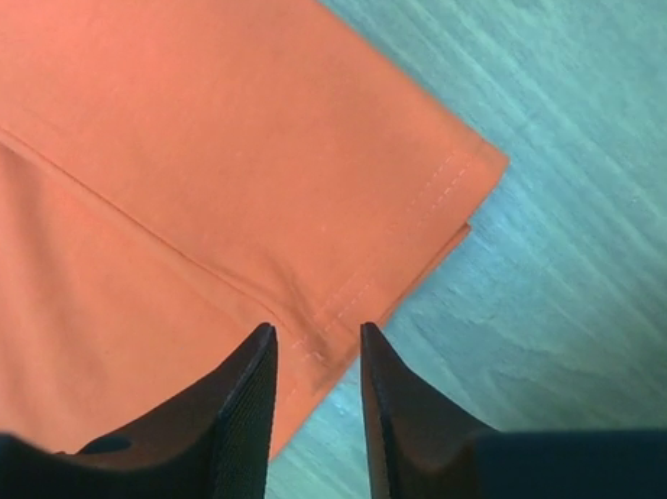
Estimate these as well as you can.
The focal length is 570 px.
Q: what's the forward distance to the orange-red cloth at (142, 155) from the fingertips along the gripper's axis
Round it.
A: About 8 centimetres.
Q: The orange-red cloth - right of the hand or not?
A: No.
